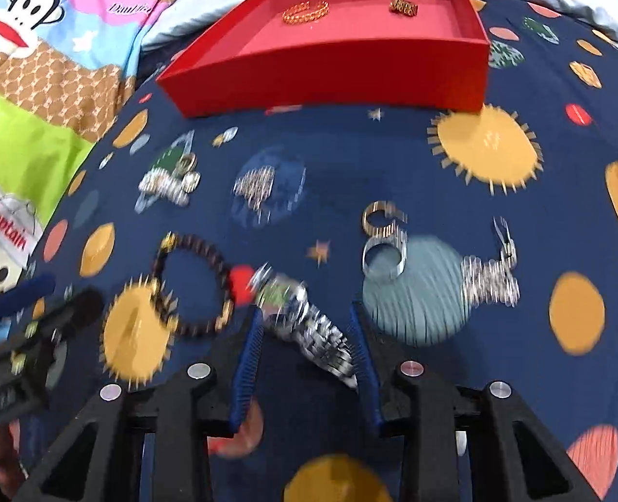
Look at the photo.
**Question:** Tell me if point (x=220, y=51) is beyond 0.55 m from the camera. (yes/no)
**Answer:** No

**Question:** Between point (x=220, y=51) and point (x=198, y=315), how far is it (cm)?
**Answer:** 26.0 cm

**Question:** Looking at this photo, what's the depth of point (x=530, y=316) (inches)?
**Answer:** 4.0 in

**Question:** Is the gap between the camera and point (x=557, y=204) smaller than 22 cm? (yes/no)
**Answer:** Yes

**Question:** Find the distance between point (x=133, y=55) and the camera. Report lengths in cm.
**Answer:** 37.5 cm

